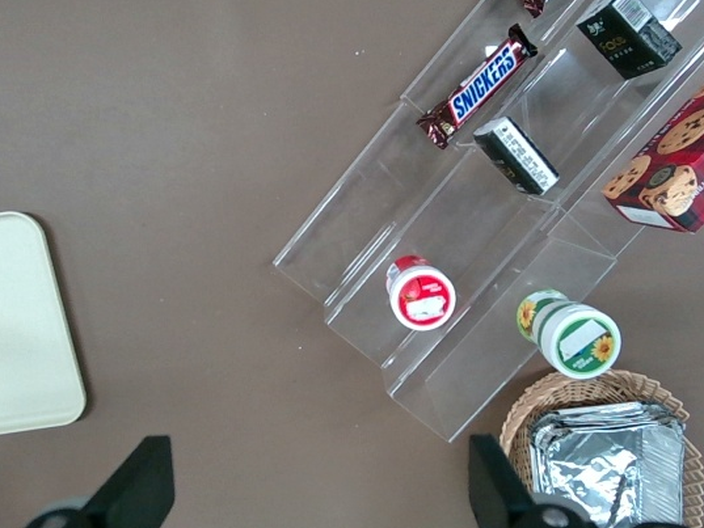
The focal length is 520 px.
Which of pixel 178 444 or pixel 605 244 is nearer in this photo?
pixel 605 244

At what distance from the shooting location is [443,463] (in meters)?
0.665

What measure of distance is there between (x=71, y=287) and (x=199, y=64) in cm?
29.6

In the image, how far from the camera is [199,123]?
580 millimetres

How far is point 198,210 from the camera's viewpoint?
1.962ft

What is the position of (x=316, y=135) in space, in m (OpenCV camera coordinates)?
(-0.040, -0.145, 0.585)

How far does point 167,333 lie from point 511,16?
0.530 meters

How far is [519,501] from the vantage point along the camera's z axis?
10.7 cm

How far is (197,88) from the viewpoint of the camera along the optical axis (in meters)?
0.573

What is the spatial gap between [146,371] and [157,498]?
1.783 feet

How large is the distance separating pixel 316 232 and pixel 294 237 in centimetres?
2.6

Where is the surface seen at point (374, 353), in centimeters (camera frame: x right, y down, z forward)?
(2.6, 10.4, 60.8)

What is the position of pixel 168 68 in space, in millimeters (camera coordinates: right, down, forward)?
(-199, -213, 568)

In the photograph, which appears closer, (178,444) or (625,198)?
(625,198)

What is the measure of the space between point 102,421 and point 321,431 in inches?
10.55

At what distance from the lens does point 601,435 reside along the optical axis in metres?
0.610

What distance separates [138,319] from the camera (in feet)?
2.037

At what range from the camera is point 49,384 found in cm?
63.1

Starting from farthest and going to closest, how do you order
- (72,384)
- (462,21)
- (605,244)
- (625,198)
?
(72,384), (462,21), (605,244), (625,198)

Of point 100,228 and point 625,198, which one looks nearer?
point 625,198

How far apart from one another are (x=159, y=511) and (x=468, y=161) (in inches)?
20.40

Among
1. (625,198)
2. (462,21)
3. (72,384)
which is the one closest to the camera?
(625,198)

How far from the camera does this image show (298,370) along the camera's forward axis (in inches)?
25.01
